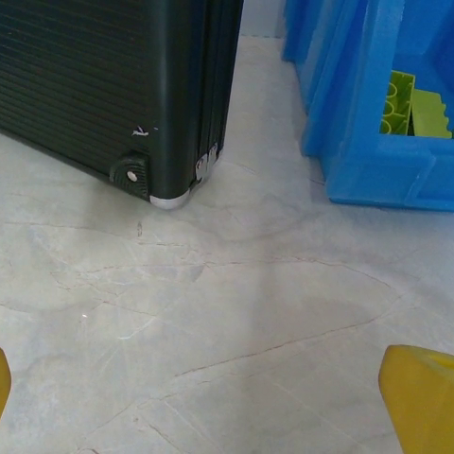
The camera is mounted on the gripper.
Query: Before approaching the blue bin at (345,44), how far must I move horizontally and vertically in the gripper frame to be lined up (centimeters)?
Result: 7.8 to the right and 7.4 up
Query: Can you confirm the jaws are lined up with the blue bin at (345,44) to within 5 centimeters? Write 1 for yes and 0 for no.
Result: 0
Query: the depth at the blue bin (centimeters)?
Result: 18.6
